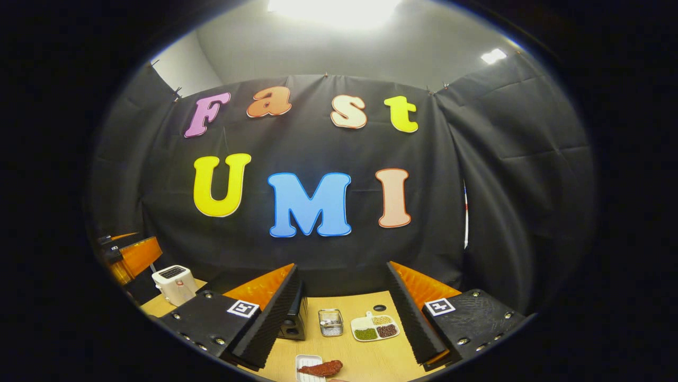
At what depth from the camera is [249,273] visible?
597 millimetres

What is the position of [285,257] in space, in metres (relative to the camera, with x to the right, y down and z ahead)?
(-0.229, 0.294, 0.646)

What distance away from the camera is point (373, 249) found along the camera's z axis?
0.712 meters

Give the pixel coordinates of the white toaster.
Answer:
[174,284]

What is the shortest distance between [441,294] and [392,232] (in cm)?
68.9

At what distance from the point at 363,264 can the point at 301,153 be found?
619 mm

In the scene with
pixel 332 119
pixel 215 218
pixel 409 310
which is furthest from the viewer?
pixel 332 119

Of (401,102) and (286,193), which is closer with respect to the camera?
(286,193)

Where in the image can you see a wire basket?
(330, 322)

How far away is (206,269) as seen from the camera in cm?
55.3

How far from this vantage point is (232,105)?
64.6cm

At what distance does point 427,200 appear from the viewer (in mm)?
781

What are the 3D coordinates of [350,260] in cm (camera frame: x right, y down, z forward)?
(4.7, 32.0, 69.0)

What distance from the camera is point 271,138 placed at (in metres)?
0.675

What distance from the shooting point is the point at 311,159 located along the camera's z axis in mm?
704

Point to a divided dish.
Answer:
(374, 327)

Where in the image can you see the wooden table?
[365,358]

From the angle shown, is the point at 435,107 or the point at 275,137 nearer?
the point at 275,137

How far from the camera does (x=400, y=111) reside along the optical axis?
2.724ft

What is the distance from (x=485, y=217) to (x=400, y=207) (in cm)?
44.6

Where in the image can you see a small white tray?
(304, 366)

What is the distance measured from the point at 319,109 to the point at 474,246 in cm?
109.8
